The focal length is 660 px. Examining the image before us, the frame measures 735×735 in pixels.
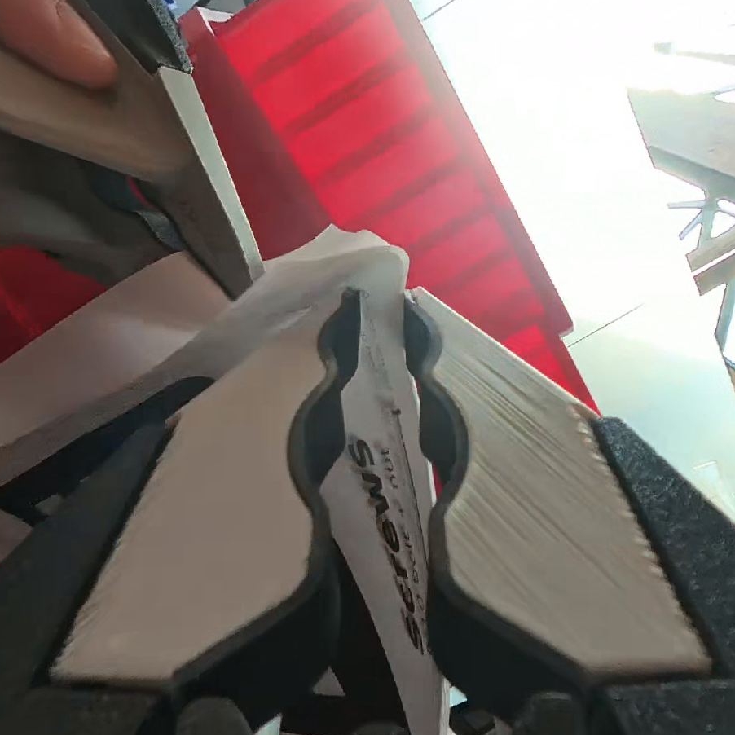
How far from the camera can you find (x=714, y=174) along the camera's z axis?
375.5 centimetres

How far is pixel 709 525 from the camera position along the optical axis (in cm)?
7.9

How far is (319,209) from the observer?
368 millimetres

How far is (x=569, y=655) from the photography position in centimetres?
6.5

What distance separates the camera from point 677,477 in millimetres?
86

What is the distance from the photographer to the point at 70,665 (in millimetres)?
65

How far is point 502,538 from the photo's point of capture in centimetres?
7.7

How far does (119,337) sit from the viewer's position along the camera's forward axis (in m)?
0.142
